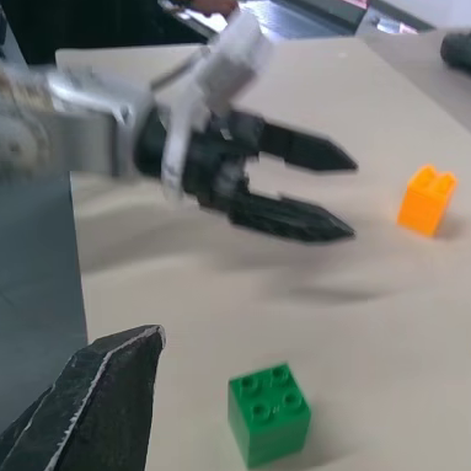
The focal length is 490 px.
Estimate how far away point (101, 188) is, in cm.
38.5
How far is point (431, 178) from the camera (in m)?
0.367
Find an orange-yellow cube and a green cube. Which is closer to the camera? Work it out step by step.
Orange-yellow cube: at (429, 189), depth ≈ 35.9 cm
Green cube: at (268, 406), depth ≈ 22.0 cm
Comparison: 22.0 < 35.9
Closer: green cube
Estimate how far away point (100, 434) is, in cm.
6.9
